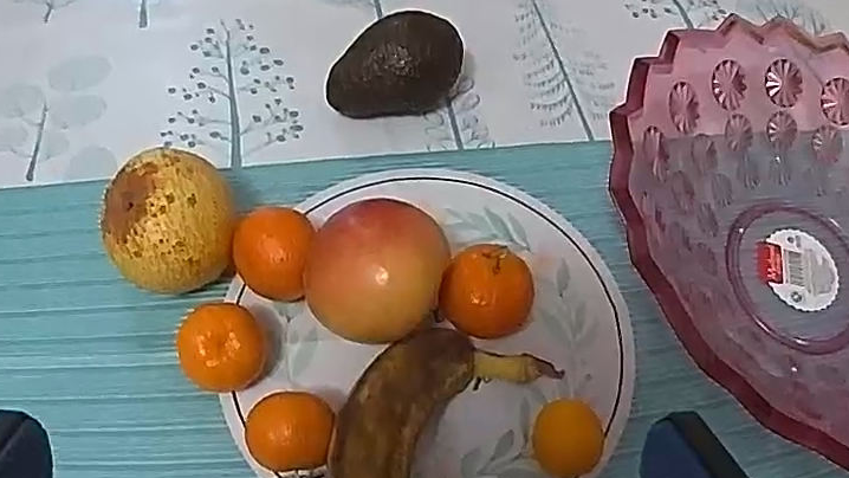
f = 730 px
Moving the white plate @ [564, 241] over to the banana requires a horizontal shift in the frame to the left.
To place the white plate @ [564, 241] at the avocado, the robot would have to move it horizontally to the left in the image.
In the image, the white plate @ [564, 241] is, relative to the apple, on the right.
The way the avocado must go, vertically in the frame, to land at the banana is down.
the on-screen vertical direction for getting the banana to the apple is up
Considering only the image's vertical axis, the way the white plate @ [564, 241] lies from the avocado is down.
